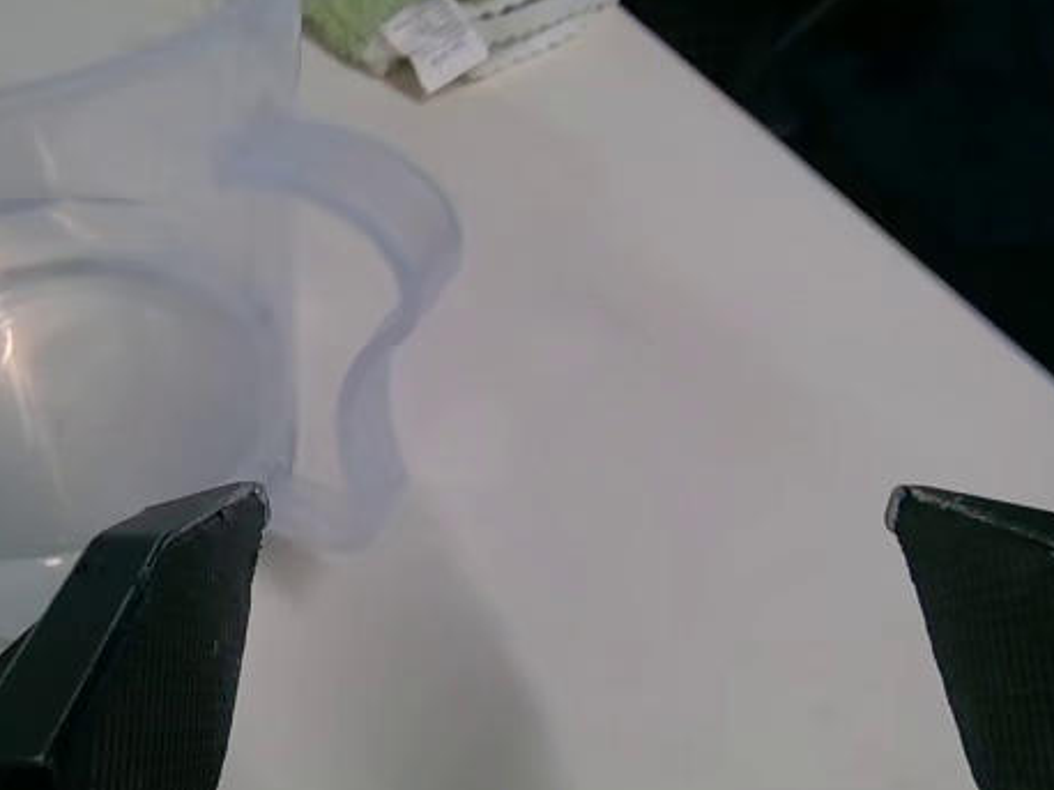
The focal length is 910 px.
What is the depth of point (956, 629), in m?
0.086
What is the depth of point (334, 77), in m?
0.289
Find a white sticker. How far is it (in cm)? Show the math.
Pixel: (431, 31)
Edge pixels: (412, 7), (459, 75)
Apparent size = sqrt((459 - 412)^2 + (75 - 7)^2) = 83 px
Real size: about 2.7 cm
Distance from the camera = focal length * real size / apparent size = 910 * 2.7 / 83 = 29.6 cm
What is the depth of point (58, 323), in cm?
19.5
